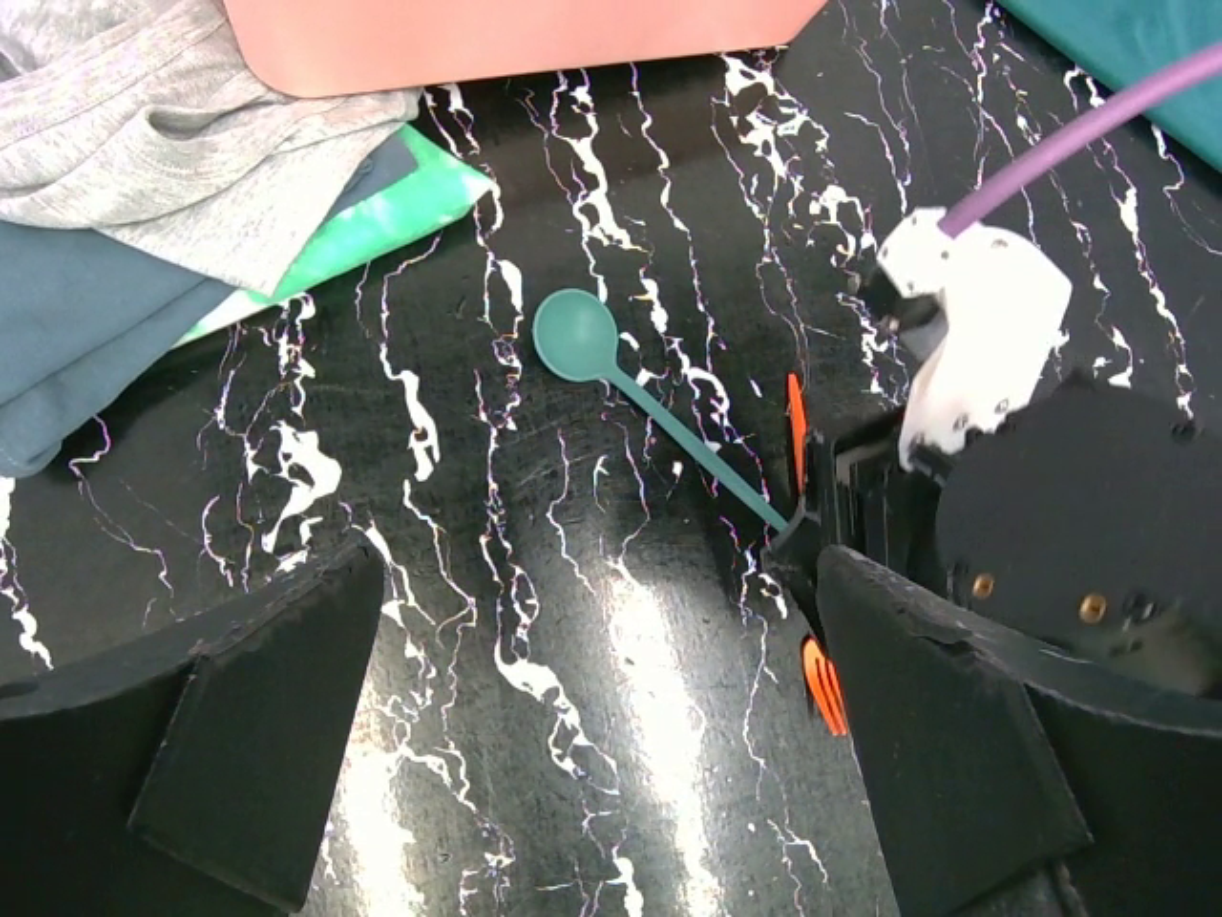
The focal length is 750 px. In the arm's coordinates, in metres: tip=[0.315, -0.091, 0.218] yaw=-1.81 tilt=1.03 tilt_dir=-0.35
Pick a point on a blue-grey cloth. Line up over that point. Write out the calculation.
Blue-grey cloth: at (96, 310)
Where the gripper would land: (527, 573)
Offset right in the image ≈ -0.178 m
Offset up in the image ≈ 0.100 m
Image right, in the arm's axes = (cos(yaw), sin(yaw)) = (cos(-1.81), sin(-1.81)) = (-0.237, -0.972)
Image up, in the arm's axes = (-sin(yaw), cos(yaw)) = (0.972, -0.237)
Move = offset right × image right + offset up × image up = -0.178 × (-0.237, -0.972) + 0.100 × (0.972, -0.237) = (0.139, 0.149) m
Goal = tip + move = (0.315, -0.091) + (0.139, 0.149) = (0.454, 0.058) m
Length of the move = √(0.139² + 0.149²) = 0.204 m
Lined up to begin with (within 0.02 m)? 0.204 ≥ 0.02, so no
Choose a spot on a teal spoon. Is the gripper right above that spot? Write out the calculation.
Teal spoon: at (575, 323)
Where the gripper would land: (527, 573)
Offset right in the image ≈ 0.018 m
Offset up in the image ≈ 0.118 m
Image right, in the arm's axes = (cos(yaw), sin(yaw)) = (cos(-1.81), sin(-1.81)) = (-0.237, -0.972)
Image up, in the arm's axes = (-sin(yaw), cos(yaw)) = (0.972, -0.237)
Move = offset right × image right + offset up × image up = 0.018 × (-0.237, -0.972) + 0.118 × (0.972, -0.237) = (0.110, -0.045) m
Goal = tip + move = (0.315, -0.091) + (0.110, -0.045) = (0.425, -0.136) m
Length of the move = √(0.110² + (-0.045)²) = 0.119 m
Lined up (within 0.02 m)? 0.119 ≥ 0.02, so no
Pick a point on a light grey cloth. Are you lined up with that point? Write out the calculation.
Light grey cloth: at (142, 134)
Where the gripper would land: (527, 573)
Offset right in the image ≈ -0.152 m
Offset up in the image ≈ 0.155 m
Image right, in the arm's axes = (cos(yaw), sin(yaw)) = (cos(-1.81), sin(-1.81)) = (-0.237, -0.972)
Image up, in the arm's axes = (-sin(yaw), cos(yaw)) = (0.972, -0.237)
Move = offset right × image right + offset up × image up = -0.152 × (-0.237, -0.972) + 0.155 × (0.972, -0.237) = (0.187, 0.111) m
Goal = tip + move = (0.315, -0.091) + (0.187, 0.111) = (0.502, 0.020) m
Length of the move = √(0.187² + 0.111²) = 0.217 m
Lined up (within 0.02 m)? 0.217 ≥ 0.02, so no
